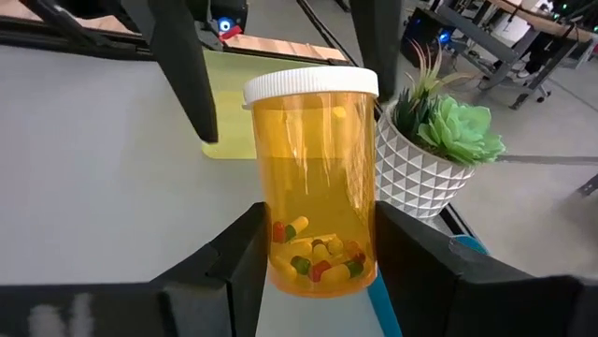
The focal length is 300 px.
Of the point at x=212, y=105 and the point at x=115, y=109, which one is farther from the camera? Answer: The point at x=115, y=109.
I'm checking: the amber medicine bottle further than 20 cm from the camera? Return a boolean. It may not be in the frame, in which case answer "NOT_FOUND". Answer: False.
